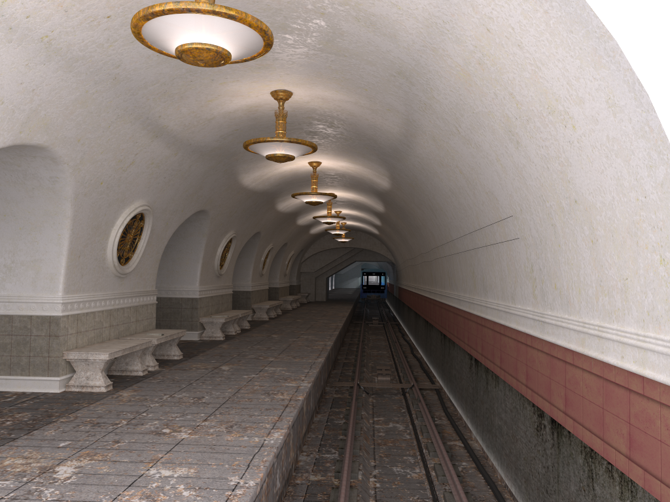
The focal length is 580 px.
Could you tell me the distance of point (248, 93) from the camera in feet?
25.5

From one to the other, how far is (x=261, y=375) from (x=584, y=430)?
17.6ft

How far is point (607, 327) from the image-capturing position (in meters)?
3.95

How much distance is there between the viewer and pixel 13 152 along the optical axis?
249 inches

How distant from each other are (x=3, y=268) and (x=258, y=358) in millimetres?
4583

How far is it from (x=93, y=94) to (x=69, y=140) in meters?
0.67

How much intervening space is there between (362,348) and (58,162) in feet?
46.7

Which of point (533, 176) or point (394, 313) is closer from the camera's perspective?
point (533, 176)

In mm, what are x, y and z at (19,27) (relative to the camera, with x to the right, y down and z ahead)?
(-2500, -1773, 4604)

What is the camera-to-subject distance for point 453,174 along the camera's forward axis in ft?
25.0

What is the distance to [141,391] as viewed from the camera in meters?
7.53

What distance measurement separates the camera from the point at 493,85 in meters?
4.55

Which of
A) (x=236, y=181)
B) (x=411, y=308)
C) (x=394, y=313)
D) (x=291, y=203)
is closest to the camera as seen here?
(x=236, y=181)

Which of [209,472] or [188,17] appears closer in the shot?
[188,17]

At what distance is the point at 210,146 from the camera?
9402 mm

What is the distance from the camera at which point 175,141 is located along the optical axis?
8.40 m

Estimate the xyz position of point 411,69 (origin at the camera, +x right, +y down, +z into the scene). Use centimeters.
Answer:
(74, -177, 564)

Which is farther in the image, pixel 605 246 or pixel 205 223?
pixel 205 223

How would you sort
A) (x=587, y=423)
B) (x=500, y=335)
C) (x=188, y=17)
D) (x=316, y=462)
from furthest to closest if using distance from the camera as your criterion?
(x=316, y=462)
(x=500, y=335)
(x=587, y=423)
(x=188, y=17)

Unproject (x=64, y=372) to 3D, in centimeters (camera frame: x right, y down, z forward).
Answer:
(-351, 157, 753)

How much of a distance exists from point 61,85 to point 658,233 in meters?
5.22

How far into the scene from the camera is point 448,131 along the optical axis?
642cm

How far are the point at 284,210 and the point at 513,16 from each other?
15.0 meters
